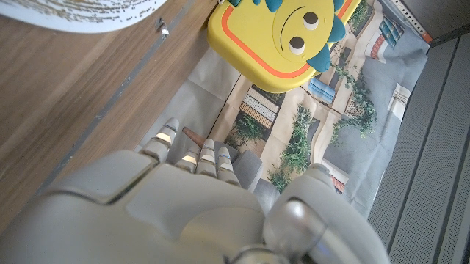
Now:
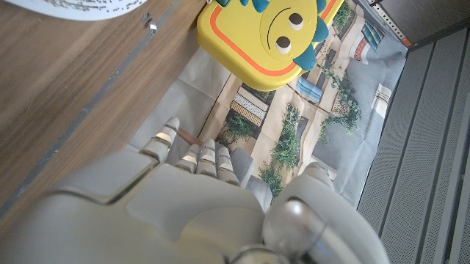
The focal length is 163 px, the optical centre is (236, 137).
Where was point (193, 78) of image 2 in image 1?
[203, 79]
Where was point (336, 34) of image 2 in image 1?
[352, 31]
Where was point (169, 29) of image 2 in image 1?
[180, 32]
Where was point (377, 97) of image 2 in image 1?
[395, 98]
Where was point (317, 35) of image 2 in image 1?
[333, 35]
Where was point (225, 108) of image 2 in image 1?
[234, 109]
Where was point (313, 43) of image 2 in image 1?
[329, 44]
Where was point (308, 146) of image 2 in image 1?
[320, 149]
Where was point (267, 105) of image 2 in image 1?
[278, 107]
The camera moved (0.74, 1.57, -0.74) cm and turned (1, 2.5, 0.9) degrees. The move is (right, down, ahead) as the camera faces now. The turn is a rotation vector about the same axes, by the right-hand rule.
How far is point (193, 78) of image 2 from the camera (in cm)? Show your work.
In image 1: (203, 79)
Lens distortion: small
Without the rotation = (203, 79) rotated by (-1, -2.5, -0.9) degrees = (195, 82)
Disparity in y = 82 − 78 = 4 px, too small to triangulate
Estimated depth ≈ 54.1 cm
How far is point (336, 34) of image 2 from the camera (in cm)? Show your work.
In image 1: (352, 31)
Lens distortion: small, but non-square pixels can throw off triangulation
Estimated depth ≈ 81.5 cm
